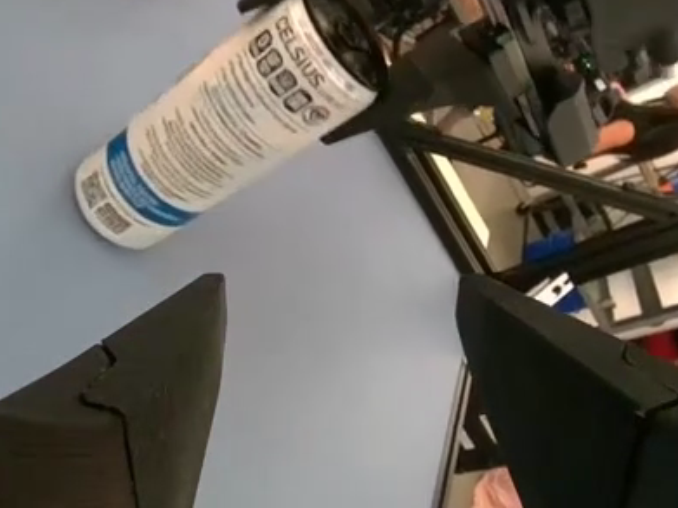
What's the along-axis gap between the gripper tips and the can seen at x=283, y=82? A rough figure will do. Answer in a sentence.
Along where the gripper points, the separation between its tips and the can seen at x=283, y=82 is 0.12 metres.
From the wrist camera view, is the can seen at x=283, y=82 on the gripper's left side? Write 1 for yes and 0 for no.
1
